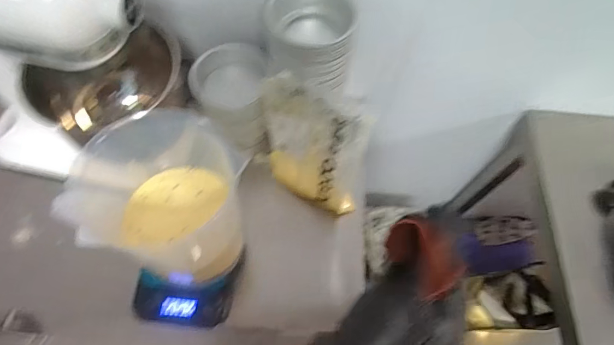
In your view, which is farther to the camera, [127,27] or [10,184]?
[10,184]

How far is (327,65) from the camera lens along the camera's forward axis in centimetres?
61.2

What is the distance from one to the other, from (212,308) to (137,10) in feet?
1.515

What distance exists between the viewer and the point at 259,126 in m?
0.739

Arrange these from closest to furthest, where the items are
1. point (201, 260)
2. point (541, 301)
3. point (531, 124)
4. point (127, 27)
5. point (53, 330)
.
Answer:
point (127, 27) → point (201, 260) → point (531, 124) → point (541, 301) → point (53, 330)

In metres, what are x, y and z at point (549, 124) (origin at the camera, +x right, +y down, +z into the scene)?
(0.497, -0.099, 0.806)

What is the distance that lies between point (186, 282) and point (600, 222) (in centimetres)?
81.7

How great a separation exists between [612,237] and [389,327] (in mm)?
698

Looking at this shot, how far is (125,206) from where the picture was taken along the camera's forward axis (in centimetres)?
59.0

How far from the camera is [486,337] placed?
1.387m

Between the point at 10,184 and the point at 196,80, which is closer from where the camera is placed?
the point at 196,80

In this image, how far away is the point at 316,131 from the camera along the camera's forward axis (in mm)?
656

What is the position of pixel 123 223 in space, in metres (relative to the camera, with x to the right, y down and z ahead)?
(-0.270, 0.075, 0.578)

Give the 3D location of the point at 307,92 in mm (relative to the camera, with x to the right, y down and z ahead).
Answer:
(0, -125, 617)

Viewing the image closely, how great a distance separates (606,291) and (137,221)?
887mm

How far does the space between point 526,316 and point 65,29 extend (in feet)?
4.023

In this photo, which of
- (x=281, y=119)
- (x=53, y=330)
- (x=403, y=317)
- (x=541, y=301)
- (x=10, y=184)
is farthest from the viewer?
(x=53, y=330)

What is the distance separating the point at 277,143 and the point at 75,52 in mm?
354

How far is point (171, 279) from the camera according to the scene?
0.653m

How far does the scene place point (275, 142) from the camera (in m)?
0.741

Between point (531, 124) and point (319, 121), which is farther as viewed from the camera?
point (531, 124)

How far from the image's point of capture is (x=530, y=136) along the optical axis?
0.859 m

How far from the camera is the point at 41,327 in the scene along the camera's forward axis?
1309mm
